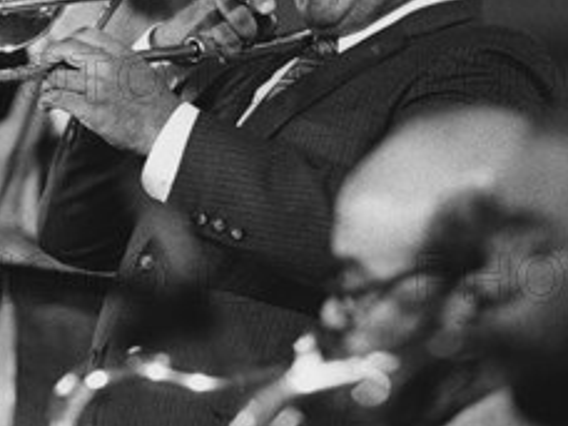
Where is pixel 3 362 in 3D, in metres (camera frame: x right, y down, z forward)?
(-0.56, 0.30, 8.64)

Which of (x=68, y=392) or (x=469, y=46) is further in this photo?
(x=469, y=46)

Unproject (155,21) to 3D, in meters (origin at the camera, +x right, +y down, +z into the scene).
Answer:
(-0.25, -0.37, 8.30)

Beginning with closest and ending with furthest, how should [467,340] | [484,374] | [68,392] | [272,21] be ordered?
[467,340] → [68,392] → [484,374] → [272,21]

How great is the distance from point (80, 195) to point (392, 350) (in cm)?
264

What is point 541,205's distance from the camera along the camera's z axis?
3.92 meters

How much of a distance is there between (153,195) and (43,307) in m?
2.35

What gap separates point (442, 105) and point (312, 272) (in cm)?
42

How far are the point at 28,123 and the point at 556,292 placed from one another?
195 inches

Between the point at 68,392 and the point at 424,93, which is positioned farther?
the point at 424,93

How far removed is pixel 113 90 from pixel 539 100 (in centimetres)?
68

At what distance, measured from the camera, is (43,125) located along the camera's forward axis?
8980 millimetres

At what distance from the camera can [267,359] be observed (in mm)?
6045

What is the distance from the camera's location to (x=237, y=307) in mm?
6183

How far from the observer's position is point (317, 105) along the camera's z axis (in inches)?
254

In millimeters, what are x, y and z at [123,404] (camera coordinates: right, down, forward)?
(-228, 272, 6154)

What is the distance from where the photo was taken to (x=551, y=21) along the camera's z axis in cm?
980

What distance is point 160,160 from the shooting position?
613 cm

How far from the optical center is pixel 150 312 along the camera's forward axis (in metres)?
4.60

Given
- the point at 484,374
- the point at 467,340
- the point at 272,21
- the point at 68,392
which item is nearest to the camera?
the point at 467,340

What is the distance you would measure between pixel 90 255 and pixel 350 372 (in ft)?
8.86

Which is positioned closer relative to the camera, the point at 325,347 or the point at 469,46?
the point at 325,347

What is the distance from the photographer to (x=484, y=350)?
3.95 m
